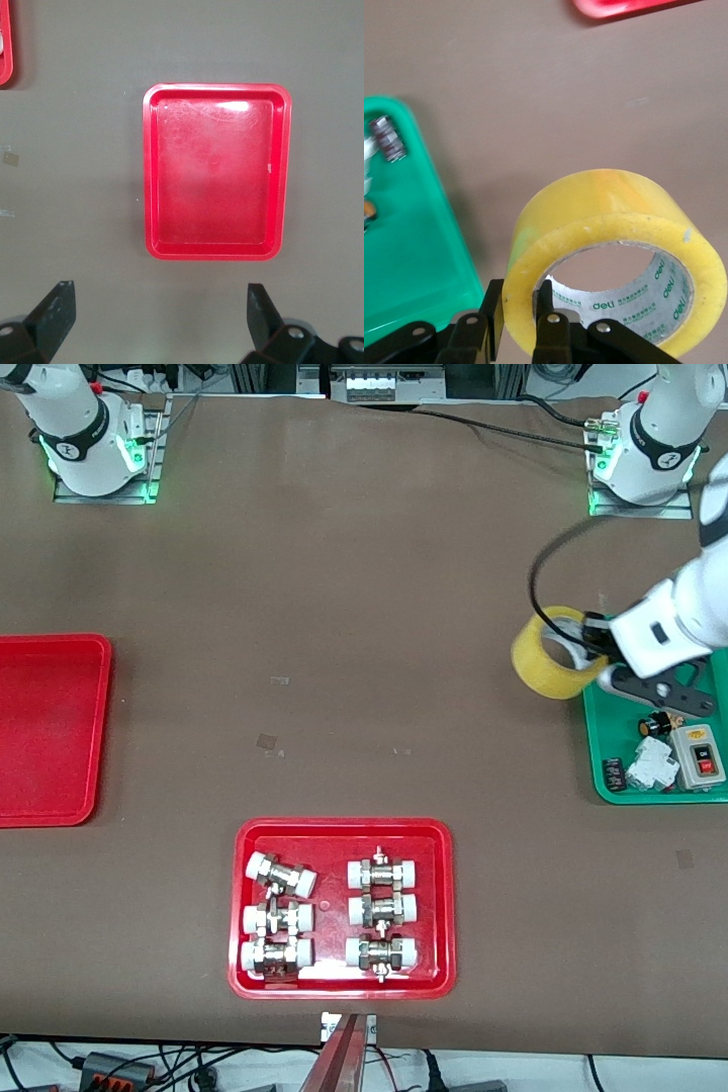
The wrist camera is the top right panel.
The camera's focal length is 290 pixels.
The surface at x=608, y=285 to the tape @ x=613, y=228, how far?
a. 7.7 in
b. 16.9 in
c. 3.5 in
b
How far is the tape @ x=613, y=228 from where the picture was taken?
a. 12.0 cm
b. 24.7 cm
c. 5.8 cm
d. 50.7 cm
a
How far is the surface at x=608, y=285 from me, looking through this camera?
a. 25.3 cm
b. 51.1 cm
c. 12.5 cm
b
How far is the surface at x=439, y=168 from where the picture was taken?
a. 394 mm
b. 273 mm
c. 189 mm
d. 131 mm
a
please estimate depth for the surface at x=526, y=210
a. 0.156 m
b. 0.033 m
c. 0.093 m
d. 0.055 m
a
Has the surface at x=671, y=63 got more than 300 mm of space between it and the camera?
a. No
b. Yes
b
